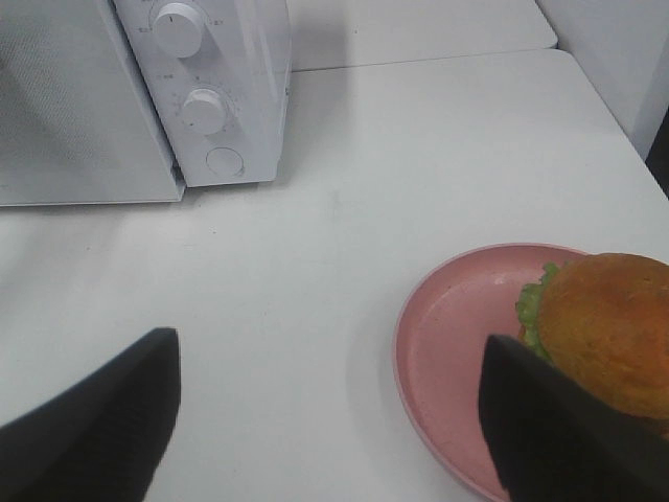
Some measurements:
To be in line with the burger at x=612, y=325, the fingertips should slide 6.4 inches to the right.
The lateral correction needed for the pink plate at x=450, y=366 is to the right.
The range from the camera to the pink plate at x=450, y=366 is 15.1 inches.
Moving straight along its axis, the tool tip reaches the level of the burger at x=612, y=325 after 6.3 inches.
